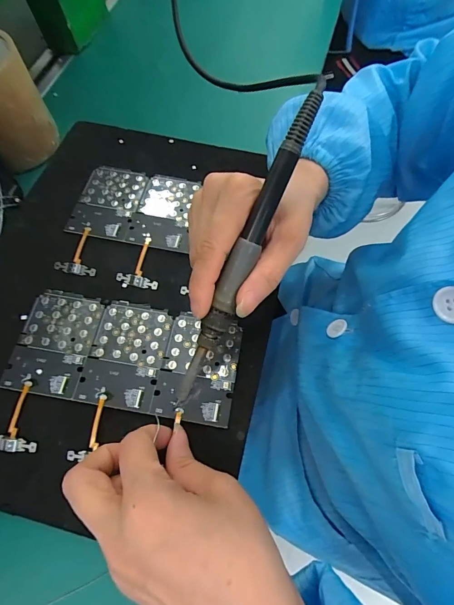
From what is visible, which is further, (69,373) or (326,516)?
(326,516)

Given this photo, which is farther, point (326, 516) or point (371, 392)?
point (326, 516)

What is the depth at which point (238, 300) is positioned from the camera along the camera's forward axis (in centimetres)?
20.4

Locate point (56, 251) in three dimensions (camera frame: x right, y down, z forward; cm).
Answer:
(-14.6, -4.3, 29.6)

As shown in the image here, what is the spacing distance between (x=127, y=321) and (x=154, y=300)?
0.091ft

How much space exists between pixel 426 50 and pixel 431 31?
514 millimetres

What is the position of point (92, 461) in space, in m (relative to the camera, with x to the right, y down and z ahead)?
(-0.075, 0.089, 0.193)

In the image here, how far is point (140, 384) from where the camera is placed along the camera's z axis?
0.819ft

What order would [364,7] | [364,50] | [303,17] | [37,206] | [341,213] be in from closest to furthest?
[341,213]
[37,206]
[303,17]
[364,7]
[364,50]

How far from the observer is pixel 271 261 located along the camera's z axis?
208mm

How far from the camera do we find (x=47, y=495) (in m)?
0.221

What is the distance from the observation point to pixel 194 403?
24.5 centimetres

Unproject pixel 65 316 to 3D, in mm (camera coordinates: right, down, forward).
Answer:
(-126, 11, 269)

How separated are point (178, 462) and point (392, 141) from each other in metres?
0.318

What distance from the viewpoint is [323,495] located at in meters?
0.288

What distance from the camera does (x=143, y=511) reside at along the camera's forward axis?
0.513ft

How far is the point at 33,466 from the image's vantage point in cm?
22.9

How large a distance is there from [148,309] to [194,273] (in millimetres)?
83

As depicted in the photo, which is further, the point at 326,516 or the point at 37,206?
the point at 37,206

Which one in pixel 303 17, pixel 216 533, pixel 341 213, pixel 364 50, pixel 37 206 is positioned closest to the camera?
pixel 216 533

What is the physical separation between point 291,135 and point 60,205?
238 mm

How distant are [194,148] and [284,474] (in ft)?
1.132

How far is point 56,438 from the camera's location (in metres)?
0.236
